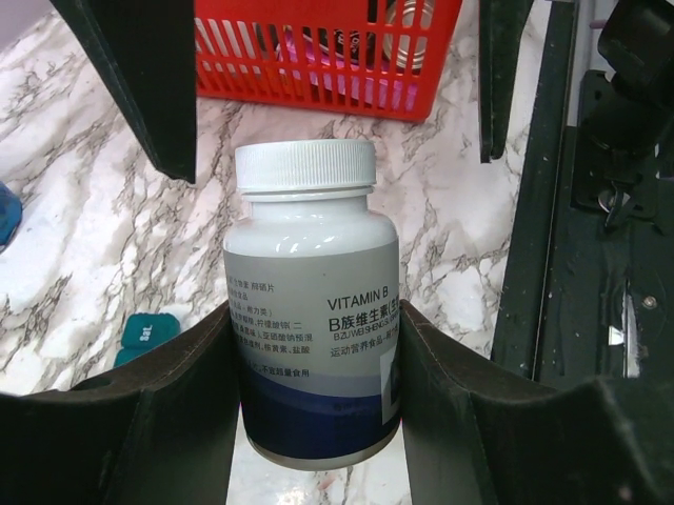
Which object is physically narrower, the smooth vitamin bottle or the white cap near 302,165?

The white cap

On screen, relative to the white cap near 302,165, is the smooth vitamin bottle up or down?

Down

